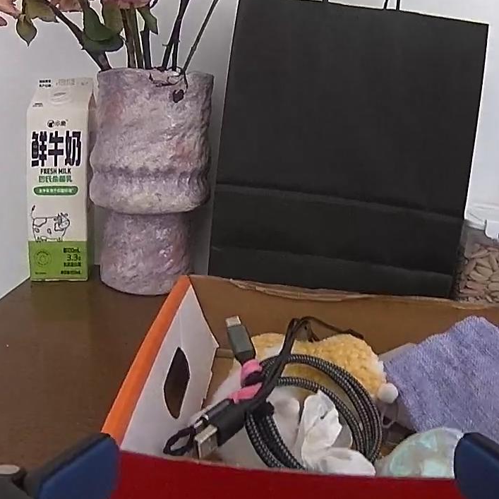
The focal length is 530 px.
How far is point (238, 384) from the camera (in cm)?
30.0
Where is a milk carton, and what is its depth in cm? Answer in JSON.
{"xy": [58, 133], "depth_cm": 51.2}
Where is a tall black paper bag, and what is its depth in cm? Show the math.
Location: (352, 110)
Opposite edges: (221, 132), (471, 163)
Size in the image = √((471 − 221)² + (163 − 132)²) = 252 px
True size ≈ 24.8 cm
Depth = focal length × true size ÷ size in the image = 530 × 24.8 ÷ 252 = 52.2 cm
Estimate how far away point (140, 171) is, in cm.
49.5
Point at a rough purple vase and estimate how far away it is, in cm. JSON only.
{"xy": [152, 116], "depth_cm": 47.8}
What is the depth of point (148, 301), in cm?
54.5
